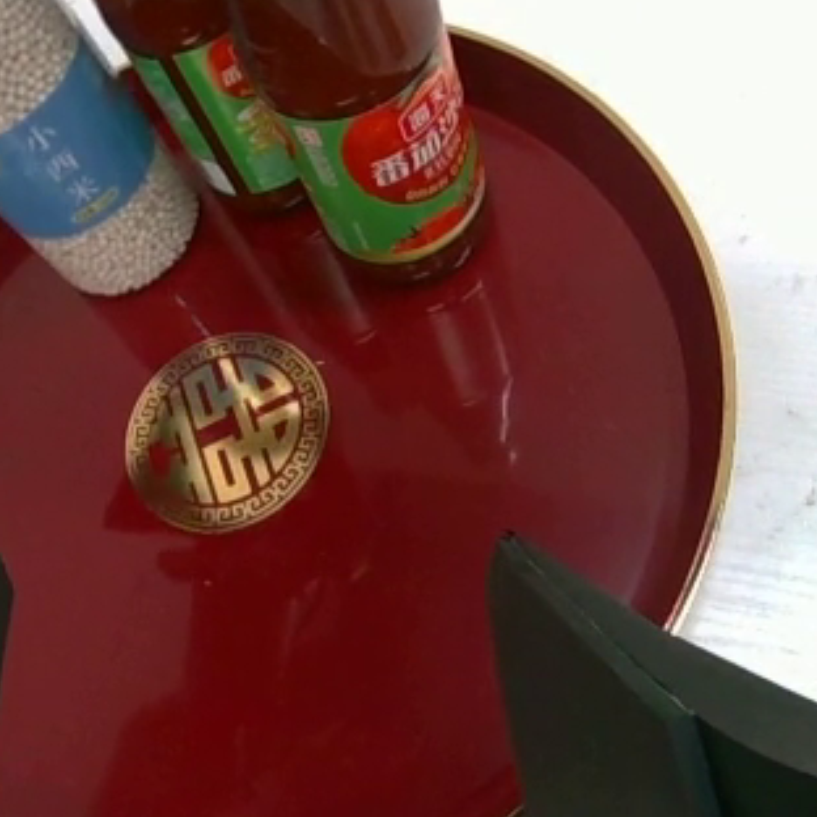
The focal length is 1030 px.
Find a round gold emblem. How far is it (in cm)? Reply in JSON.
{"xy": [226, 438], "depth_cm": 33.1}
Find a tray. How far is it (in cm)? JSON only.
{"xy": [250, 739], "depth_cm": 28.9}
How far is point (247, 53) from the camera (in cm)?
25.6
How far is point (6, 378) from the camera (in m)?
0.373
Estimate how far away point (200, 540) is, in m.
0.319
